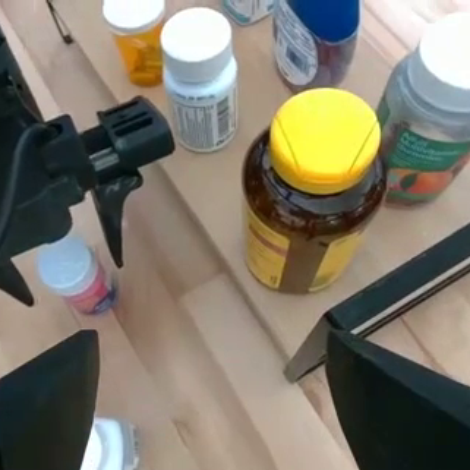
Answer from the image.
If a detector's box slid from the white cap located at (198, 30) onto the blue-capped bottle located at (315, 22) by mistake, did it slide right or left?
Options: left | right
right
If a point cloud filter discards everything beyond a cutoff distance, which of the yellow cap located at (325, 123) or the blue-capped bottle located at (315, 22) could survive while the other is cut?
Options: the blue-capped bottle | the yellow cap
the yellow cap
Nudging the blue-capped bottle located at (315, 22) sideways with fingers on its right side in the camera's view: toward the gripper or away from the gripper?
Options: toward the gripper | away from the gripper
toward the gripper
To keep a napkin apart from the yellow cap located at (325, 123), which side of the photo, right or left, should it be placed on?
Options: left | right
left
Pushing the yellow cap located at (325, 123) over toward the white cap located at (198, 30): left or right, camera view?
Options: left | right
left
